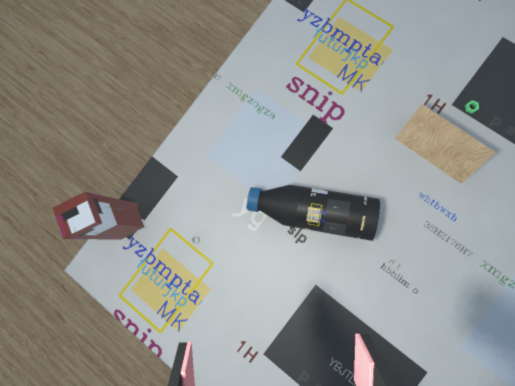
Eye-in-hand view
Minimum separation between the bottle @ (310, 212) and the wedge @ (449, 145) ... 0.083m
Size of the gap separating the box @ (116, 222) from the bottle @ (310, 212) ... 0.144m
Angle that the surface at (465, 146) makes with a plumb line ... 38 deg
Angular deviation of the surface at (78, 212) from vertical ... 90 deg
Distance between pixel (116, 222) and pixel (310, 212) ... 0.224m
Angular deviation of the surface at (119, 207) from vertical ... 0 deg
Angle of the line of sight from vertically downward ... 11 deg
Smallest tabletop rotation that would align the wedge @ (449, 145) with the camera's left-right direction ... 38 deg
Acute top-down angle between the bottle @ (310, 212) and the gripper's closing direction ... 13 deg
